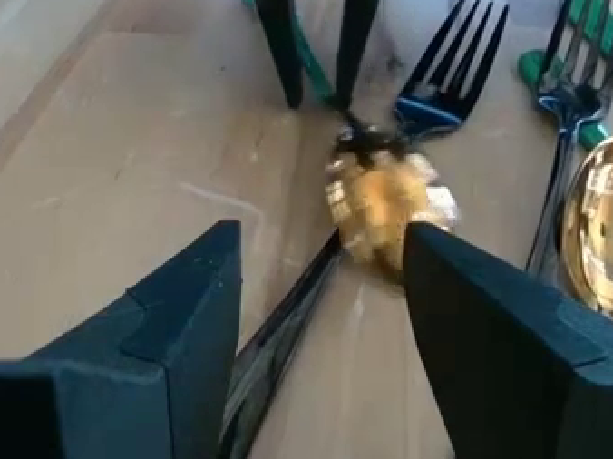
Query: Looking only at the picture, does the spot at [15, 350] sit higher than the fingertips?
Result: No.
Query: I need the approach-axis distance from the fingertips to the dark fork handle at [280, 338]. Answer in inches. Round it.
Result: 1 in.
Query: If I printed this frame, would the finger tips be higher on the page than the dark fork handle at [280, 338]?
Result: Yes.
